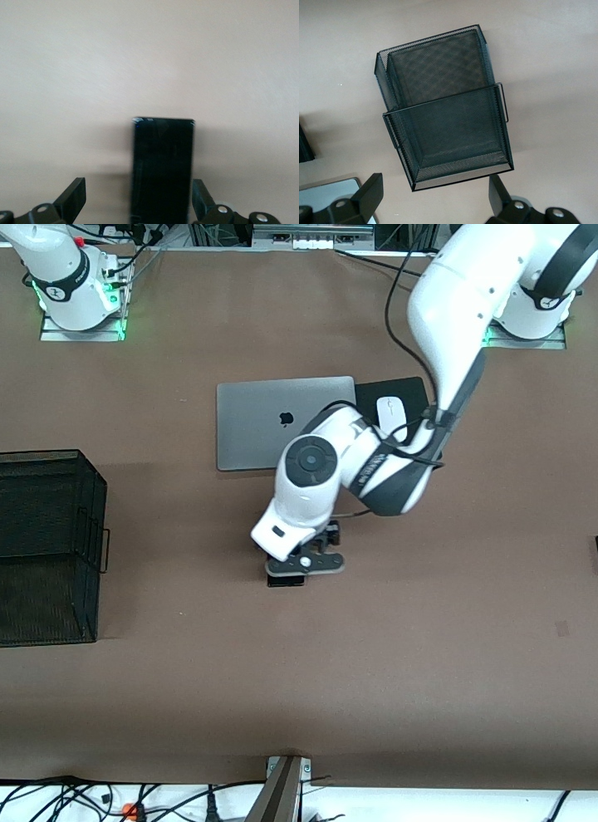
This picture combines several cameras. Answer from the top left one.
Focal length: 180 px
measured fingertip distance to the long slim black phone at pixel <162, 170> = 23 millimetres
